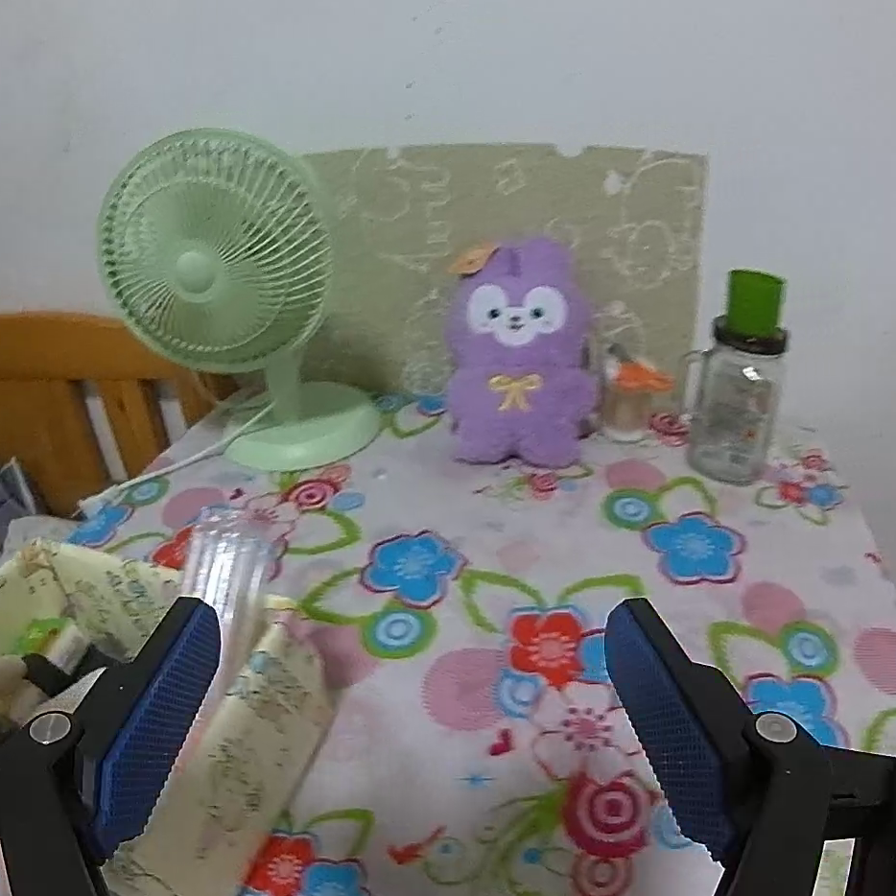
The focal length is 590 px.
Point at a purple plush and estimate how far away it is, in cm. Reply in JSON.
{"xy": [519, 392], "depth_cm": 51.6}
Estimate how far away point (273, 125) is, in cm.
57.6
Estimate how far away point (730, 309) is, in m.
0.436
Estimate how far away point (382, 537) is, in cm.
46.4
